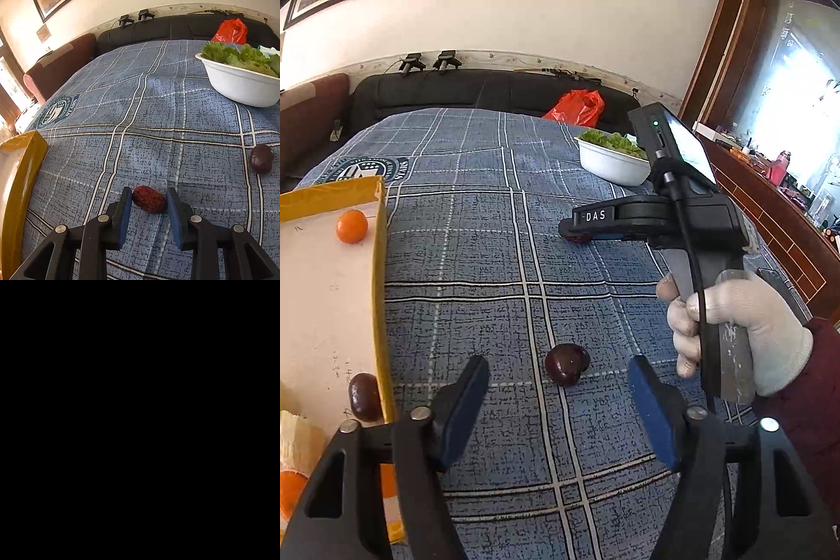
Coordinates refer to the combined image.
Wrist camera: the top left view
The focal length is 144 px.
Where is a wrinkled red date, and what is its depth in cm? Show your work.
Position in the image: (149, 202)
Endpoints: (144, 210), (155, 189)
Size in pixels = √((155 − 144)² + (210 − 189)²) = 24 px
Physical size ≈ 2.0 cm
Distance from the camera = focal length × physical size / size in pixels = 144 × 2.0 / 24 = 12.0 cm
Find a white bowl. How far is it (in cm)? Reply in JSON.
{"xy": [243, 88], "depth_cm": 12.2}
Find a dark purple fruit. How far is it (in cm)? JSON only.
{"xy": [261, 158], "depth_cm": 10.1}
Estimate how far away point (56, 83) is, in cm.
103.1
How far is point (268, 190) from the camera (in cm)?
9.8
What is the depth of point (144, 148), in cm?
15.7
